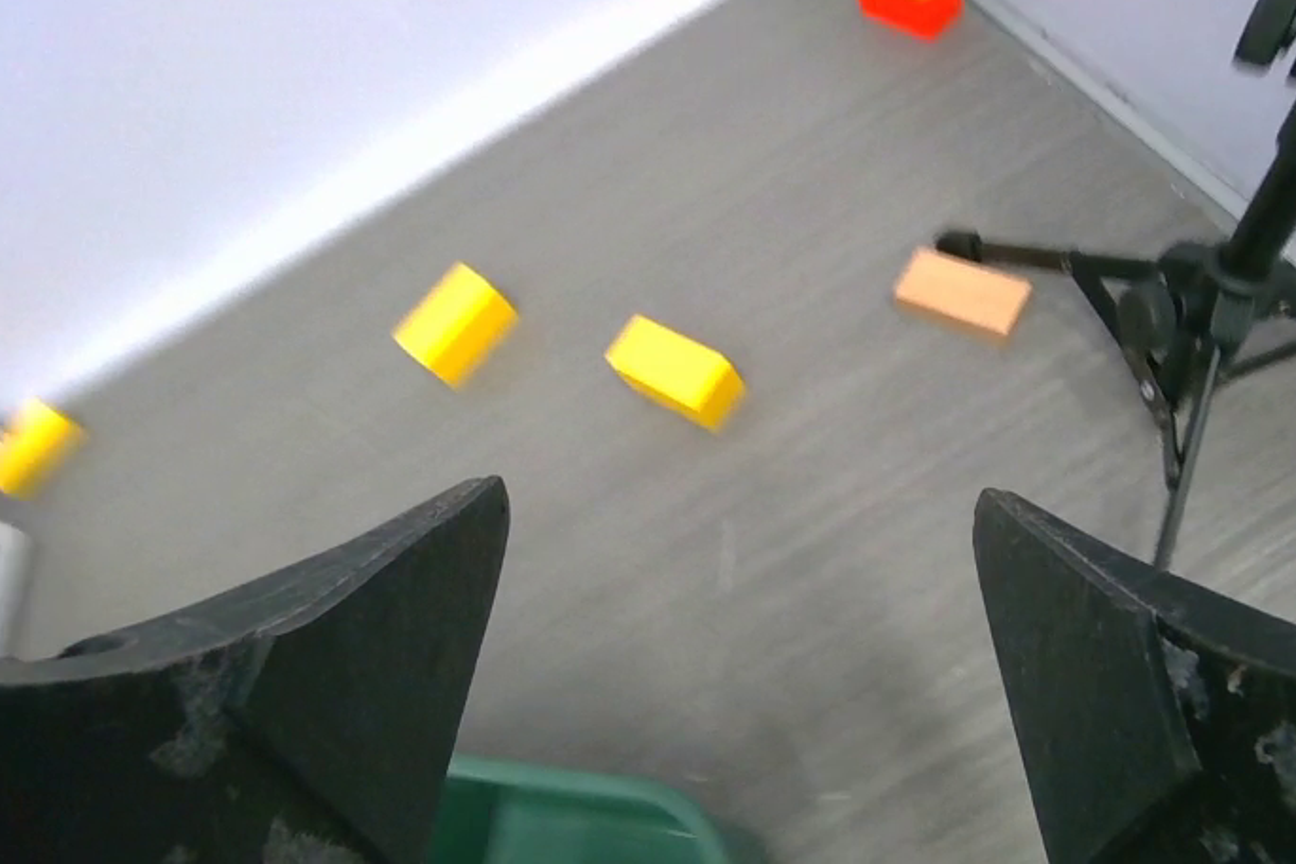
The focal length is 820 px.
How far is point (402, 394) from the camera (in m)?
0.416
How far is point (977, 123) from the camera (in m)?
0.387
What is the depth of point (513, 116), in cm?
49.6
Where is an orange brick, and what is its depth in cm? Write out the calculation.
Location: (954, 292)
Endpoints: (904, 272), (1018, 315)
Size in pixels = sqrt((1018 - 904)**2 + (315 - 272)**2) = 122 px
True size ~ 5.0 cm
Depth = focal length * true size / size in pixels = 820 * 5.0 / 122 = 33.6 cm
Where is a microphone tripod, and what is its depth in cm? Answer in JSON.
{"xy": [1189, 307], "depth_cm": 24.9}
